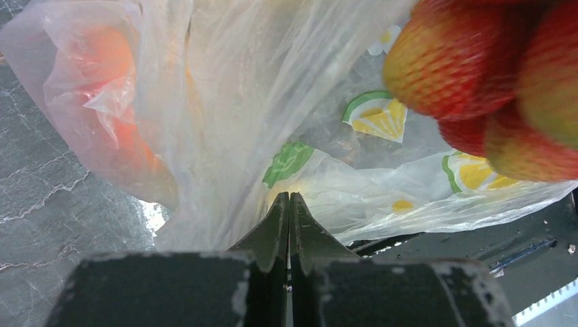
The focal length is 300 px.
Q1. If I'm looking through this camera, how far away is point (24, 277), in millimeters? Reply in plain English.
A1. Measured from the camera, point (24, 277) is 179 mm away.

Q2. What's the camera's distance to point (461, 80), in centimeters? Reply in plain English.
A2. Relative to the camera, point (461, 80) sits at a depth of 6.1 cm.

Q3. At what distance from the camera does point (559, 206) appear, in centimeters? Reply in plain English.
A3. From the viewpoint of this photo, point (559, 206) is 30.7 cm away.

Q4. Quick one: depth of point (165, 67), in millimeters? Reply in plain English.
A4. Point (165, 67) is at a depth of 186 mm.

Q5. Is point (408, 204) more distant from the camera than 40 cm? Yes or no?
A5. No

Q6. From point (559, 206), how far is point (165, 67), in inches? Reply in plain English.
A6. The distance of point (559, 206) from point (165, 67) is about 15.6 in.

